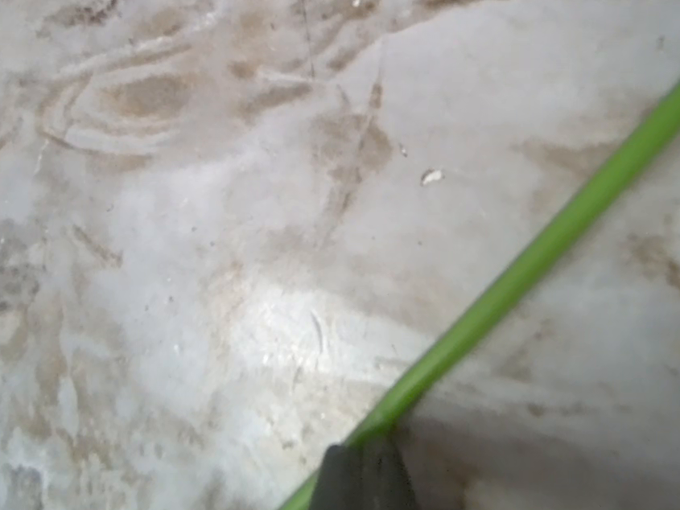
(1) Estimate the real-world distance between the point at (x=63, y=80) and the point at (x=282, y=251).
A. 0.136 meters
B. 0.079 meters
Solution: B
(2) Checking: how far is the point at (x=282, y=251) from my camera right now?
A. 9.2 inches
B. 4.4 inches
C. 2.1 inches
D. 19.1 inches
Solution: B
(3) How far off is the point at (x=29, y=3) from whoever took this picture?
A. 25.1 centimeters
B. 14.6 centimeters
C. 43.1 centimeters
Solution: B
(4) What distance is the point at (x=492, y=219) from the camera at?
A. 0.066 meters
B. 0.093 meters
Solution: B
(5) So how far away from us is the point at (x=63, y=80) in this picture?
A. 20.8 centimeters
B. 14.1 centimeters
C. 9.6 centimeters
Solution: B
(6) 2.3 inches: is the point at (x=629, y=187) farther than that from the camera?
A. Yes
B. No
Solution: A
